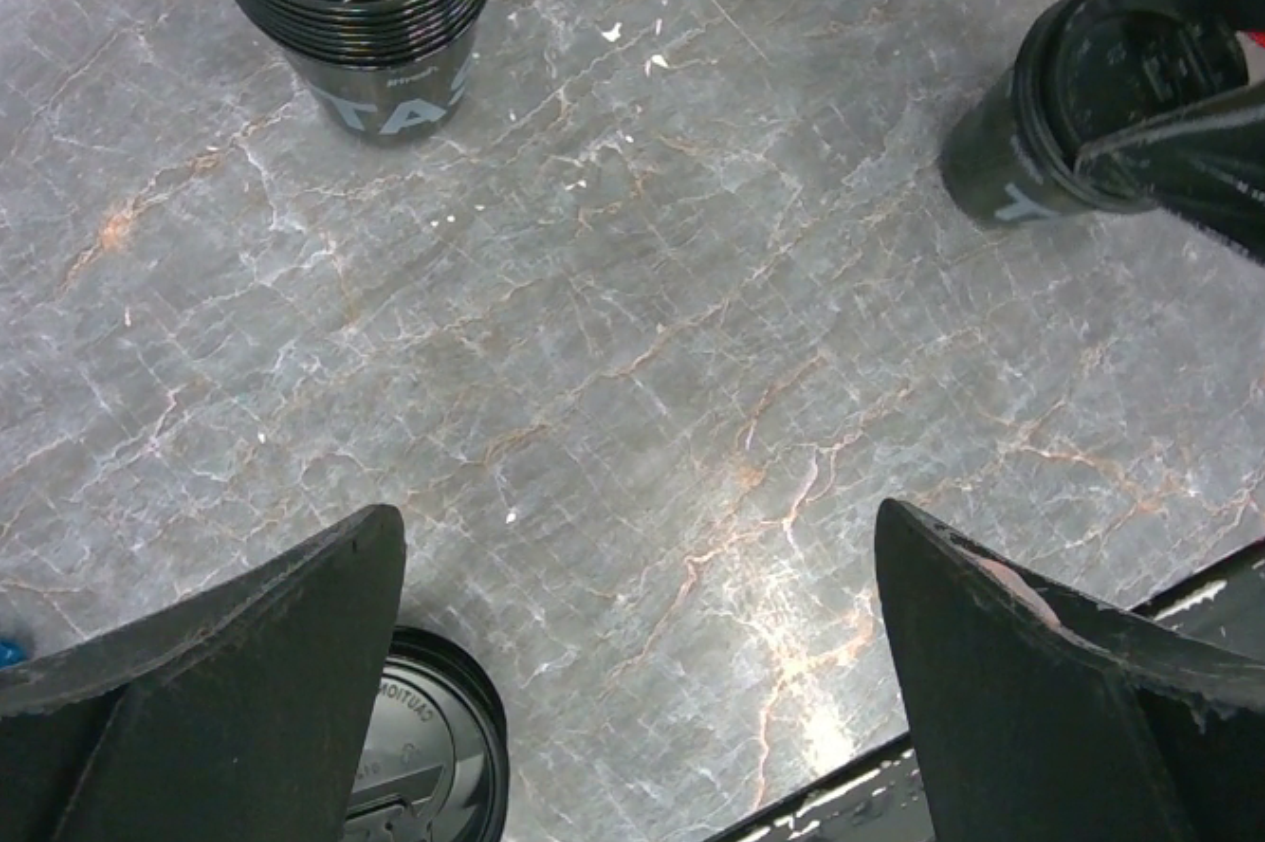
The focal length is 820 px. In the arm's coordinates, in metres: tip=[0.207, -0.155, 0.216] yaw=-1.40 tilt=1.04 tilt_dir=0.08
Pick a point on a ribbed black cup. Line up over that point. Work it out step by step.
Ribbed black cup: at (368, 21)
Where the gripper would land: (560, 537)
Gap right in the image ≈ -0.069 m
Gap up in the image ≈ 0.155 m
Image right, in the arm's axes = (cos(yaw), sin(yaw)) = (cos(-1.40), sin(-1.40)) = (0.170, -0.985)
Image up, in the arm's axes = (-sin(yaw), cos(yaw)) = (0.985, 0.170)
Move = gap right × image right + gap up × image up = -0.069 × (0.170, -0.985) + 0.155 × (0.985, 0.170) = (0.141, 0.094) m
New position = tip + move = (0.207, -0.155) + (0.141, 0.094) = (0.348, -0.061) m
Length of the move = √(0.141² + 0.094²) = 0.169 m
Lined up to begin with (within 0.02 m)? 0.169 ≥ 0.02, so no
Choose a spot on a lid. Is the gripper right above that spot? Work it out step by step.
Lid: at (1144, 57)
Where the gripper would land: (560, 537)
Gap right in the image ≈ 0.212 m
Gap up in the image ≈ 0.180 m
Image right, in the arm's axes = (cos(yaw), sin(yaw)) = (cos(-1.40), sin(-1.40)) = (0.170, -0.985)
Image up, in the arm's axes = (-sin(yaw), cos(yaw)) = (0.985, 0.170)
Move = gap right × image right + gap up × image up = 0.212 × (0.170, -0.985) + 0.180 × (0.985, 0.170) = (0.213, -0.178) m
New position = tip + move = (0.207, -0.155) + (0.213, -0.178) = (0.420, -0.333) m
Length of the move = √(0.213² + (-0.178)²) = 0.278 m
Lined up (within 0.02 m)? 0.278 ≥ 0.02, so no
